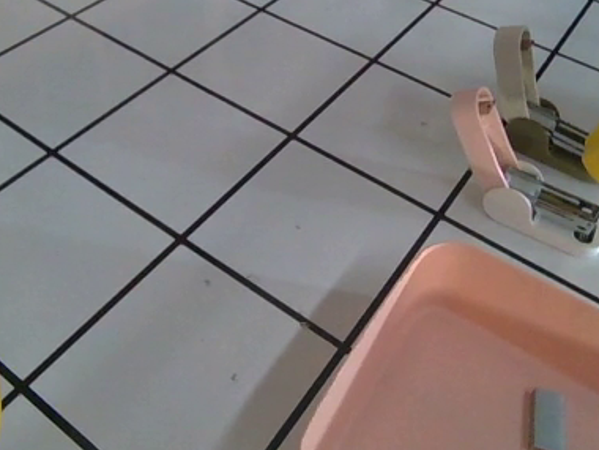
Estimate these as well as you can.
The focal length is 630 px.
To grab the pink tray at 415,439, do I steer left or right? Right, as far as I can tell.
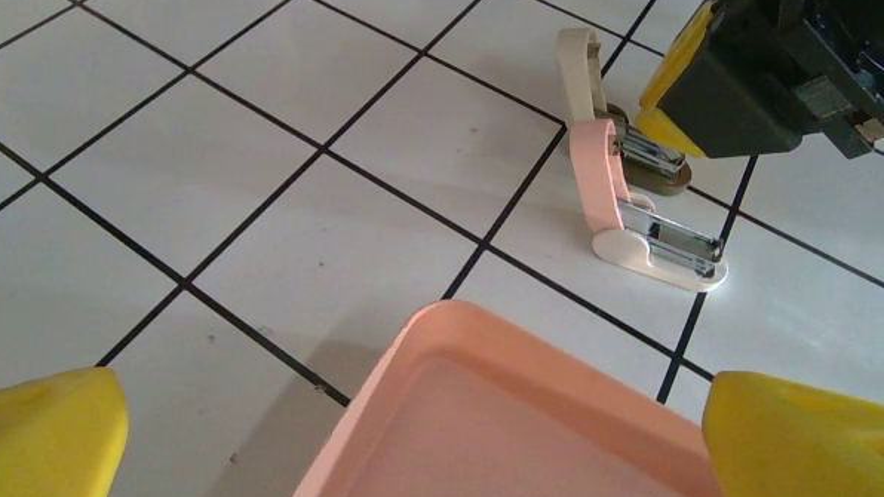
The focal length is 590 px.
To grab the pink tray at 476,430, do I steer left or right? Right, as far as I can tell.
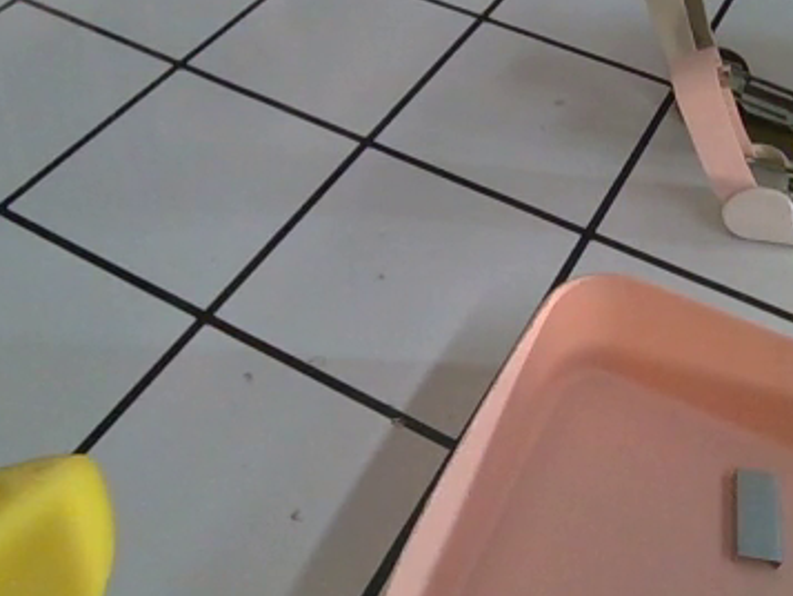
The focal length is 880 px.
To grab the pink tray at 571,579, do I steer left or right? Right, as far as I can tell.
